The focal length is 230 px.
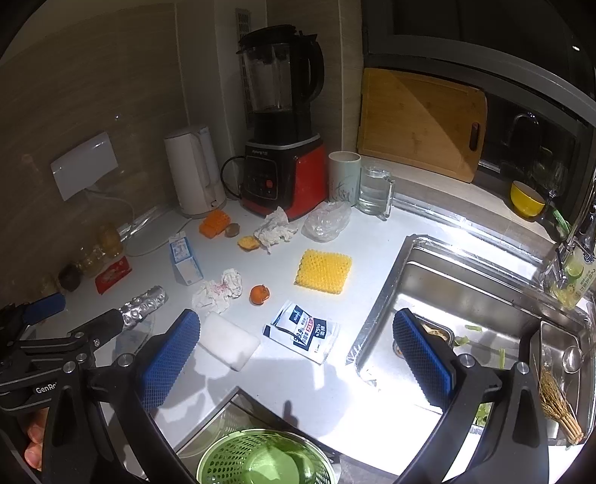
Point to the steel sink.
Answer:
(466, 299)

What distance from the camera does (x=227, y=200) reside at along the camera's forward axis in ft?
2.329

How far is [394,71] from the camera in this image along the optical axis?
51.8 cm

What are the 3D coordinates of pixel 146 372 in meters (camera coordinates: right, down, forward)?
(-0.053, 0.046, 0.060)

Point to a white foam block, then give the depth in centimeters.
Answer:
(228, 342), 32.8 centimeters

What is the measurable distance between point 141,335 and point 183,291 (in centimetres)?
12.9

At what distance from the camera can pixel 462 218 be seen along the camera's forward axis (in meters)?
0.517

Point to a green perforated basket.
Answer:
(266,461)

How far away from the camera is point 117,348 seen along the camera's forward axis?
0.311m

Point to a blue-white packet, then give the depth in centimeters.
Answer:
(302, 333), 34.1 centimeters

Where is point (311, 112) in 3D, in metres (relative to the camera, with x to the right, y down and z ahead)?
(0.040, -0.371, 0.597)

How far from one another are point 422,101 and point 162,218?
0.877 meters

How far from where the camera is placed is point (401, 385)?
420 mm

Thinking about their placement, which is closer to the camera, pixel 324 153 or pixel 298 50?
pixel 298 50

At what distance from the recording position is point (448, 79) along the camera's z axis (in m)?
0.445

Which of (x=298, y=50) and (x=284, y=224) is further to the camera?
(x=284, y=224)

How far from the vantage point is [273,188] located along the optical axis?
547mm

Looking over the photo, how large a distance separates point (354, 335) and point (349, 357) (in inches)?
1.56

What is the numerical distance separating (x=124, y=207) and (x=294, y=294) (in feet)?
1.883

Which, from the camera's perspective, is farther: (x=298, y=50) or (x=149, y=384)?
(x=298, y=50)

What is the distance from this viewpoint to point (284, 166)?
515mm
